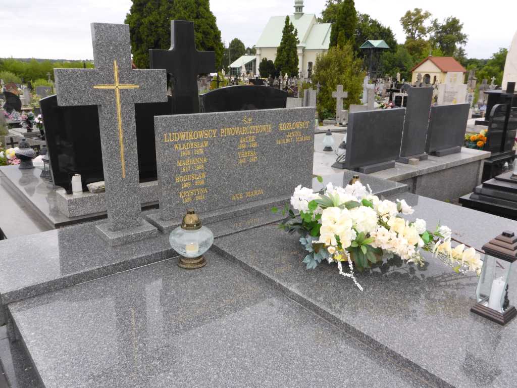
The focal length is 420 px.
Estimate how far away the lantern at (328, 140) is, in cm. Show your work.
Opposite edges: (328, 129), (328, 151)
Actual span ~ 28.6 cm
Span in the image = 151 - 129 = 22 px
Depth = focal length * actual span / span in the image = 420 * 28.6 / 22 = 546.0 cm
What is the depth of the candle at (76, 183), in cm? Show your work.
Opposite edges: (75, 173), (78, 194)
Actual span ~ 15.5 cm
Span in the image = sqrt((78 - 75)**2 + (194 - 173)**2) = 21 px
Depth = focal length * actual span / span in the image = 420 * 15.5 / 21 = 310.0 cm
